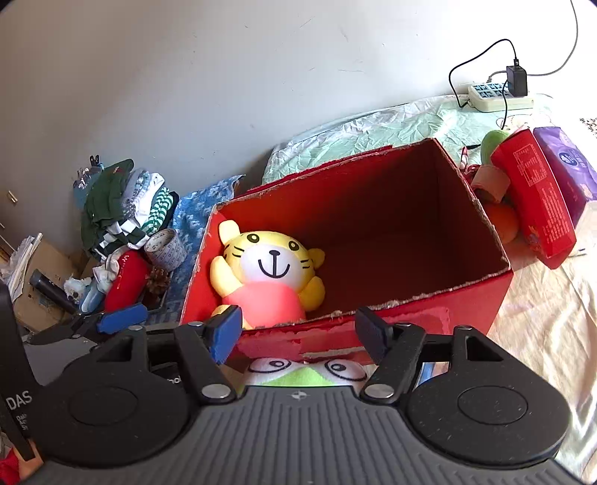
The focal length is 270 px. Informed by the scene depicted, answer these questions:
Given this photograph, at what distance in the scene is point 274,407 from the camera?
0.049 metres

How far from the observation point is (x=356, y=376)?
0.714 feet

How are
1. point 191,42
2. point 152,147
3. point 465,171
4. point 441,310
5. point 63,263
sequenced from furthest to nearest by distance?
point 63,263, point 152,147, point 191,42, point 465,171, point 441,310

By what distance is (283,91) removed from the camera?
589mm

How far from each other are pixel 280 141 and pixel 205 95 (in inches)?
9.18

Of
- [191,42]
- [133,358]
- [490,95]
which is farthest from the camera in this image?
[191,42]

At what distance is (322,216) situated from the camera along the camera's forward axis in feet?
1.176

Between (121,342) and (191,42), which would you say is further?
(191,42)

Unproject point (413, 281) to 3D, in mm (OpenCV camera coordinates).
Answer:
(134, 47, 312)

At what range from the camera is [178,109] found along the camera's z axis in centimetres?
62.5

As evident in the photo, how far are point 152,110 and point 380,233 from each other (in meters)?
0.668

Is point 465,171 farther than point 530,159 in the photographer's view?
Yes

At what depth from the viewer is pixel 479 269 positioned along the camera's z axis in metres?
0.213

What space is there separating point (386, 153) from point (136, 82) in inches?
26.69

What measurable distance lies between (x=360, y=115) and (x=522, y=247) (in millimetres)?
480

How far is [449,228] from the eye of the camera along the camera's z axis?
299 millimetres

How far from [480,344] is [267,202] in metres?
0.301

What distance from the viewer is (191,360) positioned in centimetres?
6.7

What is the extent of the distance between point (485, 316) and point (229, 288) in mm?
255

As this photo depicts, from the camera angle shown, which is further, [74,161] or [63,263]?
[63,263]

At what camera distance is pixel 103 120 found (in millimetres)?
631

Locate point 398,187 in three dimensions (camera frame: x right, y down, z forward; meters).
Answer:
(0.117, -0.066, 0.316)

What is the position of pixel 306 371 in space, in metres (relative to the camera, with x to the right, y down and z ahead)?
(0.005, 0.112, 0.226)
